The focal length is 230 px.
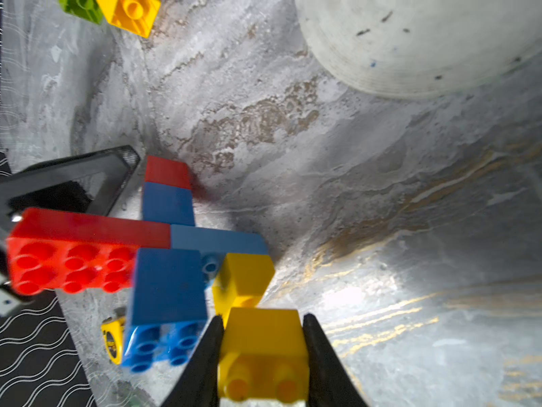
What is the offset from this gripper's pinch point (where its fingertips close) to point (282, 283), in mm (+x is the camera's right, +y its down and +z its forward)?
(10, 5, 72)

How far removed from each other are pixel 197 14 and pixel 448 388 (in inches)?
10.53

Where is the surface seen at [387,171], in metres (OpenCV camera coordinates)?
(0.060, -0.015, 0.119)

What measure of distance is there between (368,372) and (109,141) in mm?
329

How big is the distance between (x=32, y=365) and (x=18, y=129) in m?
0.492

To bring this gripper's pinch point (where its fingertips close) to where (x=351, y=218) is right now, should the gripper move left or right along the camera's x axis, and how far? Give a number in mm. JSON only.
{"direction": "right", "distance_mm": 48}

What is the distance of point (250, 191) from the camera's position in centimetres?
16.9

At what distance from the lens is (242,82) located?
15.5 cm

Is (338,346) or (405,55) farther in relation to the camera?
(338,346)

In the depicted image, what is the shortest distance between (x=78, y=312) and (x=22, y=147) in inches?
13.96

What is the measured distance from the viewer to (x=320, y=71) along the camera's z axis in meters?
0.127

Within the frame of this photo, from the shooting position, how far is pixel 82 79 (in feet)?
0.914

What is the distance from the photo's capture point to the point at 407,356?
0.131m

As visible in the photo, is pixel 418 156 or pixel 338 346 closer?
pixel 418 156

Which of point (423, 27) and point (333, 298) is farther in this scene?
point (333, 298)

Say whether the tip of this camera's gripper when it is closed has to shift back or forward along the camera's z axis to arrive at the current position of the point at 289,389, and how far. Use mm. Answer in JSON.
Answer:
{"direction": "back", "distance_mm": 21}

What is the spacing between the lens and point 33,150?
44.0 centimetres

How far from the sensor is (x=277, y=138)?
14.9 cm

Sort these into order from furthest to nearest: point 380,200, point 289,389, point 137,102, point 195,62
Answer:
point 137,102 > point 195,62 > point 380,200 > point 289,389

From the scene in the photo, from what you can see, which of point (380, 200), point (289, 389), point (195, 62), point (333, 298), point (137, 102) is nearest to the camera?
point (289, 389)

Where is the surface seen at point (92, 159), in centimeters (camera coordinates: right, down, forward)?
(-11.9, -2.8, 14.8)

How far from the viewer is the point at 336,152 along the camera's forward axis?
131mm

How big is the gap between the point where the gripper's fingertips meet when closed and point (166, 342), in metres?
0.046

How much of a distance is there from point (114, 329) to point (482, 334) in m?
0.378

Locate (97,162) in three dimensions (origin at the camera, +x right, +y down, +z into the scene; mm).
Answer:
(-117, -26, 149)

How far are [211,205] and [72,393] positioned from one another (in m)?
0.680

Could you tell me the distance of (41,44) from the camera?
32.8 cm
